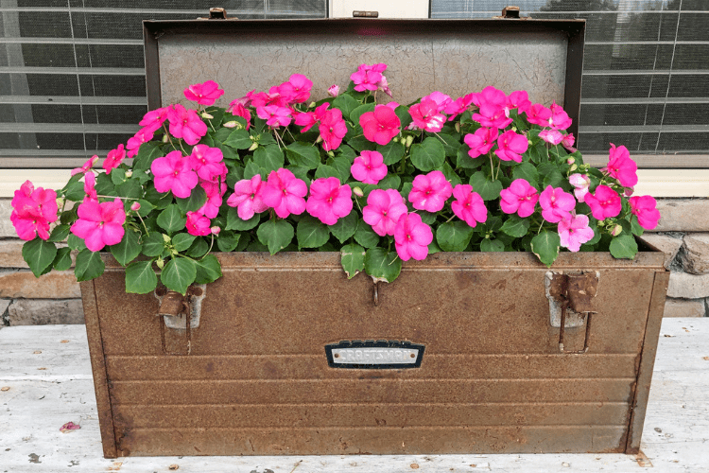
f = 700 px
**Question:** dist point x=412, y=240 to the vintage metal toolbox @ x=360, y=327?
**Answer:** 0.09 meters.

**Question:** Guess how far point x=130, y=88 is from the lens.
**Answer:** 0.91 meters.

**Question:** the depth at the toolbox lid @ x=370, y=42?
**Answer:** 0.76 meters.

